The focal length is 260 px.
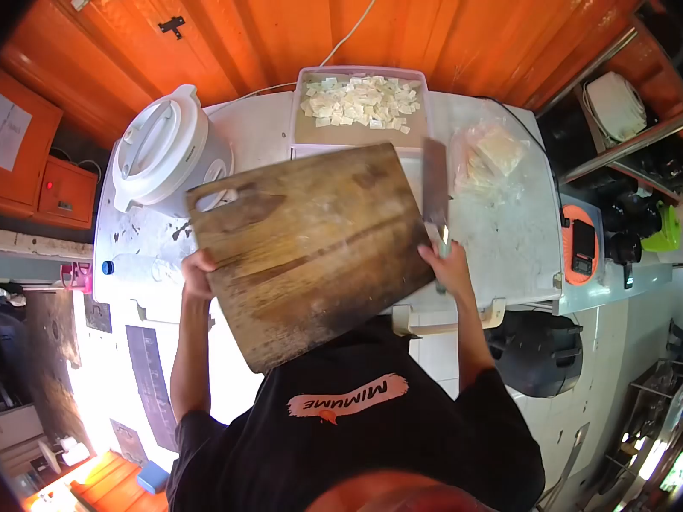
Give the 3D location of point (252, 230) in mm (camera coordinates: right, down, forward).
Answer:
(-131, -37, 372)

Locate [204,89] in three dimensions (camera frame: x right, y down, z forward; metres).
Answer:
(-0.510, -0.613, 0.725)

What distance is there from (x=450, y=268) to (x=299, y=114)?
21.80 inches

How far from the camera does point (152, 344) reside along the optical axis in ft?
4.913

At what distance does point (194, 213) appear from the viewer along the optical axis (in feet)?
1.110

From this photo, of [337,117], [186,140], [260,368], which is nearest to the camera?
[260,368]

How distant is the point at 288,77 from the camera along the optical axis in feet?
2.499

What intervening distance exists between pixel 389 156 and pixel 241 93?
64.3cm

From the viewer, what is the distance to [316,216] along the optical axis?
0.416 metres

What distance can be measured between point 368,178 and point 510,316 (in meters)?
1.059

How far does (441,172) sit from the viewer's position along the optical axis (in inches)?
16.50

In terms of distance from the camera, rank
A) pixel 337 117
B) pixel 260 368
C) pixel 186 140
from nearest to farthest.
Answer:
pixel 260 368, pixel 186 140, pixel 337 117

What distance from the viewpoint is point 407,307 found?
23.74 inches

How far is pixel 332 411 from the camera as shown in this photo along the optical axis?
25.8 centimetres

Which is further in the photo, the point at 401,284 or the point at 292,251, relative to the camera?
the point at 401,284

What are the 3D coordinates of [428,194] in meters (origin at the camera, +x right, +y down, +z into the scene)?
(0.162, -0.115, 0.465)

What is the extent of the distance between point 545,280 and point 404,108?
637mm

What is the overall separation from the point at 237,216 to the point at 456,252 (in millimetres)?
377

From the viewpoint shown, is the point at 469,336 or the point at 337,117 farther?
the point at 337,117

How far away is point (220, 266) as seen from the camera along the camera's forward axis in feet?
1.138

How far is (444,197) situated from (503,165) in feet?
0.705

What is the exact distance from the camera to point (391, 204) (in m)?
0.470

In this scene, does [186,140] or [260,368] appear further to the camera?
[186,140]
